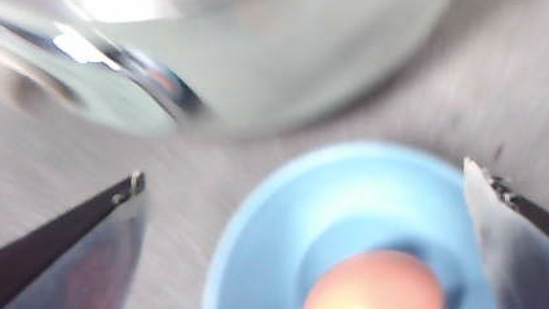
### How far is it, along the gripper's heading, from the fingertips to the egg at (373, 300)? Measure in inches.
2.6

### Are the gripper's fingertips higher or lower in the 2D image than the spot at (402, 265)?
higher

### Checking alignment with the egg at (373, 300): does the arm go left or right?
right

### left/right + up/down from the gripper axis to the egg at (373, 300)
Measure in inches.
right 1.0 and down 3.6

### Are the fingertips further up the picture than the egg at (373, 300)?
yes

